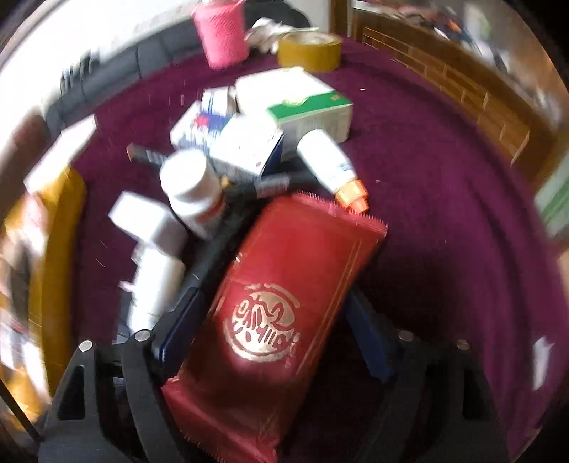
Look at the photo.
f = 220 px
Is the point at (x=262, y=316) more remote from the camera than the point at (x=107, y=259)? No
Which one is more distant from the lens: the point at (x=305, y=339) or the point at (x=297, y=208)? The point at (x=297, y=208)
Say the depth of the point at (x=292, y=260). 11 cm
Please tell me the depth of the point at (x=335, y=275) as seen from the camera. 11 cm
